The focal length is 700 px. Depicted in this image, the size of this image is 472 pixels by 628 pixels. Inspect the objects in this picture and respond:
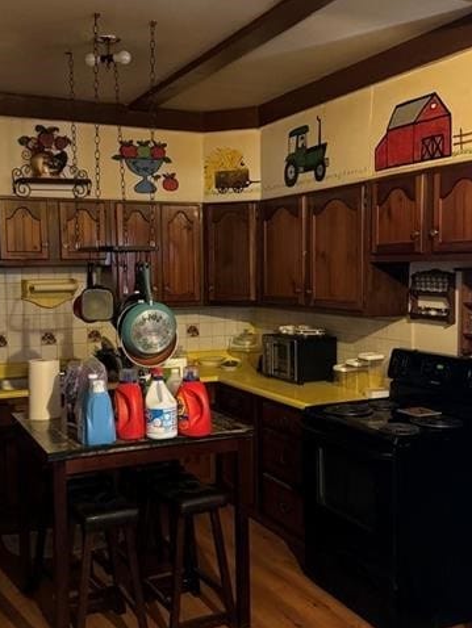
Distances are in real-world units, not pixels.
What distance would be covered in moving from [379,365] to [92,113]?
232cm

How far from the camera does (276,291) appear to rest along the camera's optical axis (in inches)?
171

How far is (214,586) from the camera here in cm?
319

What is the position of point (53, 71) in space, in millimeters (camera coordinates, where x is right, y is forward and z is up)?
(-962, 3683, 1277)

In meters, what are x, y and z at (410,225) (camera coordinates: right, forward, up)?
(0.81, 3.27, 0.41)

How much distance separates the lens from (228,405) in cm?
433

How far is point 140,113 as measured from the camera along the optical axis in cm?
446

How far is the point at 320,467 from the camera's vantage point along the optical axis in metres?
3.32

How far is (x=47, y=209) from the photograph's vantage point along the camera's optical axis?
13.9 ft

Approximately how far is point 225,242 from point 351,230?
1.17 m

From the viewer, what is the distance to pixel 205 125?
4645 mm

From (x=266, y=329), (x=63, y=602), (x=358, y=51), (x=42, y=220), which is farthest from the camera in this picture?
(x=266, y=329)

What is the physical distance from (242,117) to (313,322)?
1.41m

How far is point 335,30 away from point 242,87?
1.03 meters

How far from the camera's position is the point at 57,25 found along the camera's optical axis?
299 cm

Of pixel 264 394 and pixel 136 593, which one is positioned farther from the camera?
pixel 264 394

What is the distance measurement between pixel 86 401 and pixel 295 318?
7.30 feet

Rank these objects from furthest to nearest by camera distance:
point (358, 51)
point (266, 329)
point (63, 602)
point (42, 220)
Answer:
1. point (266, 329)
2. point (42, 220)
3. point (358, 51)
4. point (63, 602)

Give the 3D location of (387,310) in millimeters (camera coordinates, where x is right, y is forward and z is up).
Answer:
(779, 3649, 18)

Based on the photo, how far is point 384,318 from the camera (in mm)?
3764

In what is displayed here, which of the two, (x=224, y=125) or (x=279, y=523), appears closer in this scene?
(x=279, y=523)

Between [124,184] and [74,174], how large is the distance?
0.33 metres
